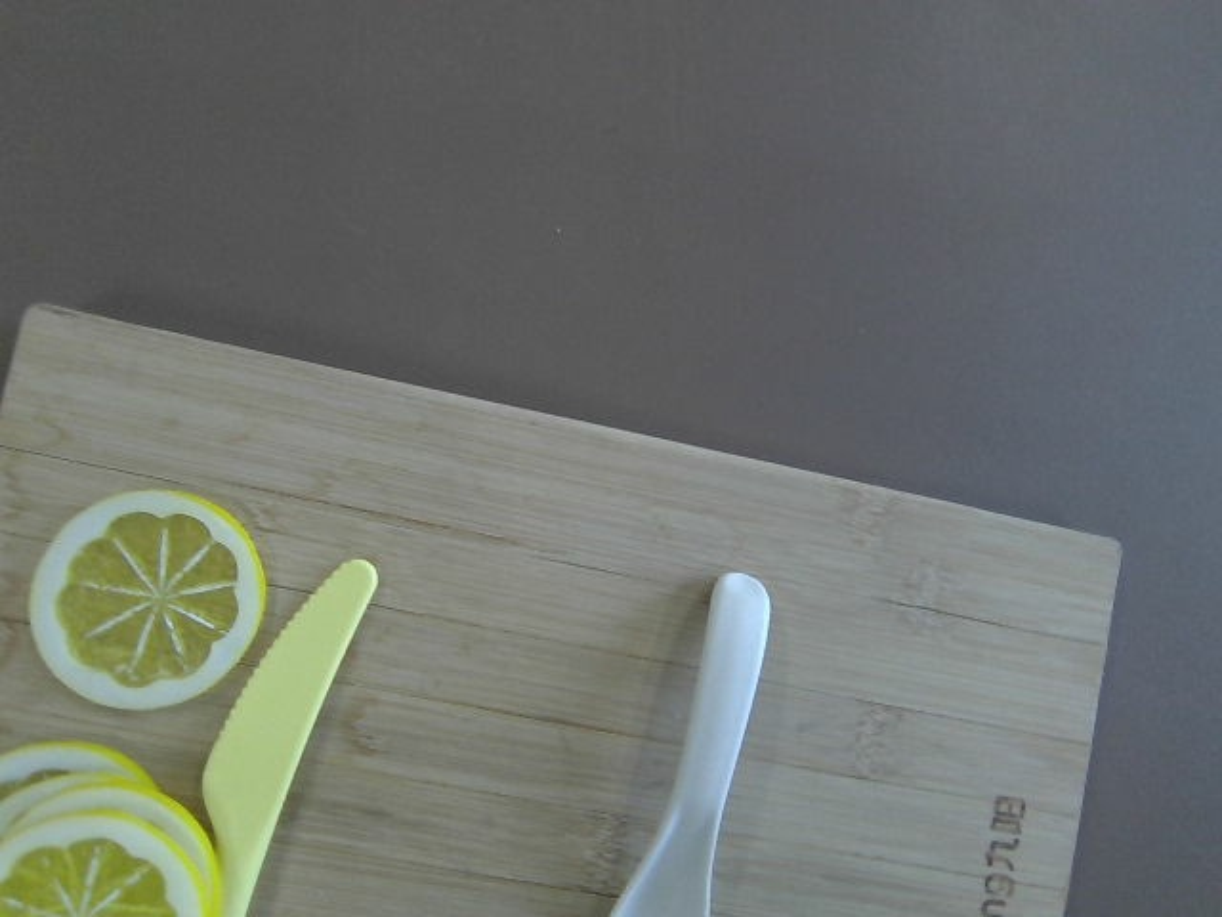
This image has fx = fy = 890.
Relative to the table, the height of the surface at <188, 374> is 1.6 centimeters.
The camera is 27.3 centimeters above the table.
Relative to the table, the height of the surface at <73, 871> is 3.1 centimeters.
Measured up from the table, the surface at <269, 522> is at 1.5 centimeters.
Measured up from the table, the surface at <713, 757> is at 2.8 centimeters.
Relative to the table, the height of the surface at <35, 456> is 1.6 centimeters.
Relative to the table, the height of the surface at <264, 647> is 1.7 centimeters.
